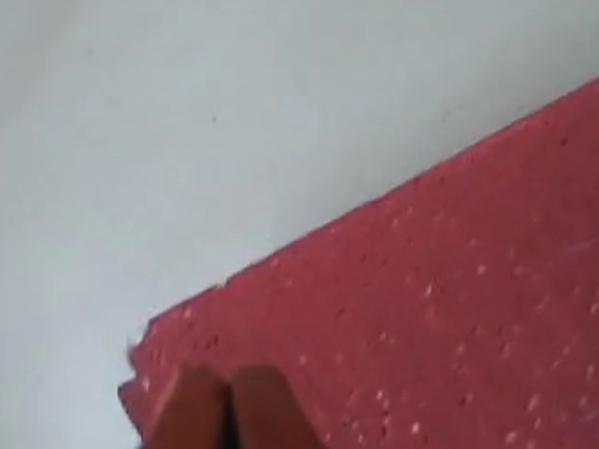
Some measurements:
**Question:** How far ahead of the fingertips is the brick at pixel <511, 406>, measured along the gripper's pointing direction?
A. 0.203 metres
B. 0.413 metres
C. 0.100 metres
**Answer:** C

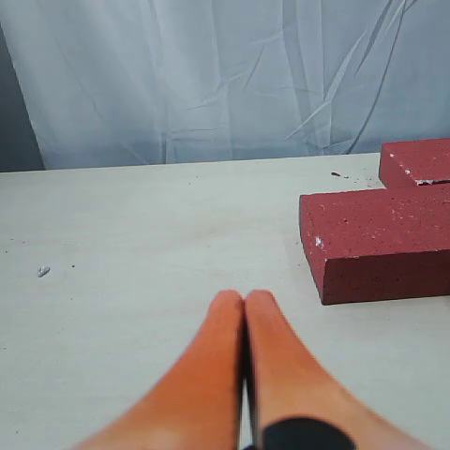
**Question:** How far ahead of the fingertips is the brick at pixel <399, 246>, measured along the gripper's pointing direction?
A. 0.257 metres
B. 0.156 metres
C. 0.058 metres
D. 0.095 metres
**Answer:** A

